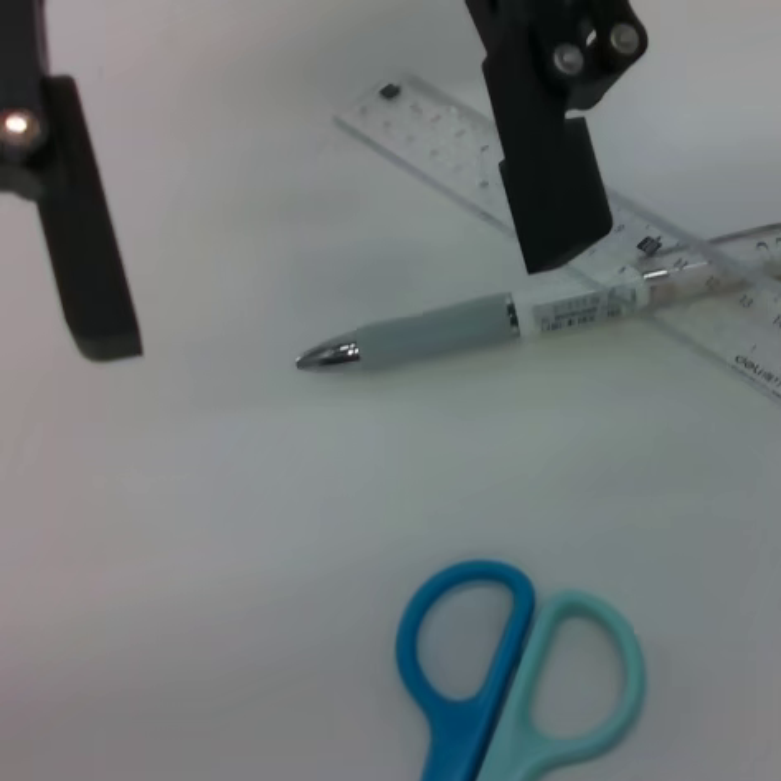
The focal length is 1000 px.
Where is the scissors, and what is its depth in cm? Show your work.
Location: (486, 742)
Edge pixels: (402, 676), (644, 676)
Span in pixels = 644 - 402 = 242 px
Physical span: about 5.0 cm
Depth = focal length * physical span / span in pixels = 1000 * 5.0 / 242 = 20.7 cm
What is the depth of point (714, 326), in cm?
24.9
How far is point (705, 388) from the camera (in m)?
0.24
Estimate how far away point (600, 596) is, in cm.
21.8
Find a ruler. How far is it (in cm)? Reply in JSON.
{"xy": [762, 331], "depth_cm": 24.8}
